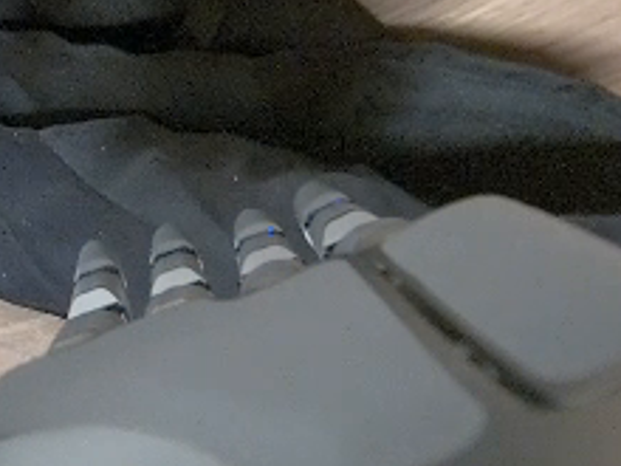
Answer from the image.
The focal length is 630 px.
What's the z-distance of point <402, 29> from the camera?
~17.8 centimetres.
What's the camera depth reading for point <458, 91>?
~17.9 centimetres.
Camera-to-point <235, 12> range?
~15.9 centimetres.
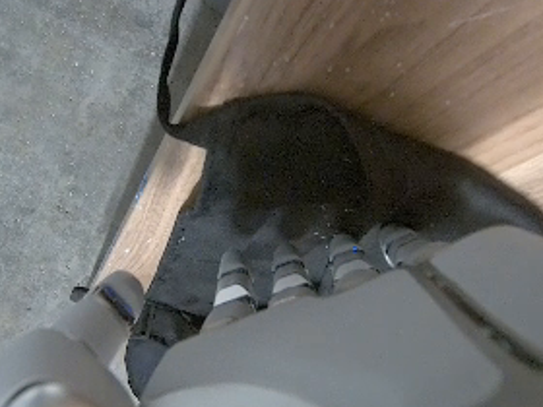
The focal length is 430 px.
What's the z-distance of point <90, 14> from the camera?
~95.9 centimetres.
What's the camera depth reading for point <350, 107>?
~13.8 centimetres.
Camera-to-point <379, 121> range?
~13.8 centimetres.
